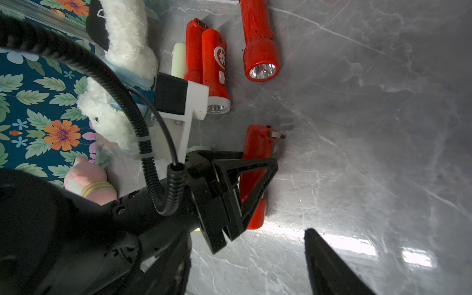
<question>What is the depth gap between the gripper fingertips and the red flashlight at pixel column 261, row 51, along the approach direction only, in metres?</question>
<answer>Something like 0.161 metres.</answer>
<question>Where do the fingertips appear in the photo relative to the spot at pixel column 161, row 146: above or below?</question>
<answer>In the photo, the fingertips are below the spot at pixel column 161, row 146.</answer>
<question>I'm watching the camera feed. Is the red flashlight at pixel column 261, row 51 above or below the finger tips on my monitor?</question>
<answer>In the shot, the red flashlight at pixel column 261, row 51 is above the finger tips.</answer>
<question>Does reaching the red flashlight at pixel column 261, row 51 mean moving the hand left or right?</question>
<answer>I'd say right.</answer>
